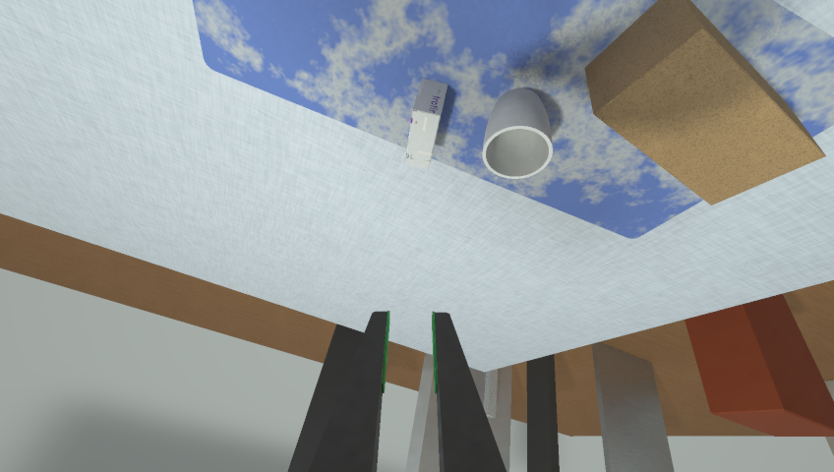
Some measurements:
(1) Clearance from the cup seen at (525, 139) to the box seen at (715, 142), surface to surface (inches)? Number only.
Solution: 1.4
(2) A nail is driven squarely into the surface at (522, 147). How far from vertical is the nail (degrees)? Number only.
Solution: 83
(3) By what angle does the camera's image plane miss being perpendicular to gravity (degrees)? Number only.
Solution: 55
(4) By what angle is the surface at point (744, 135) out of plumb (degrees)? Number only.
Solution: 90
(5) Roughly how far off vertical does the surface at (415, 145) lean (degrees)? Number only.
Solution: 90
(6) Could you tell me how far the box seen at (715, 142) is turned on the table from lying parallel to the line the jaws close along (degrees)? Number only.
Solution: 29
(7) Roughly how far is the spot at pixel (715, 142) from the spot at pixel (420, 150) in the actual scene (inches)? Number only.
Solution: 9.3
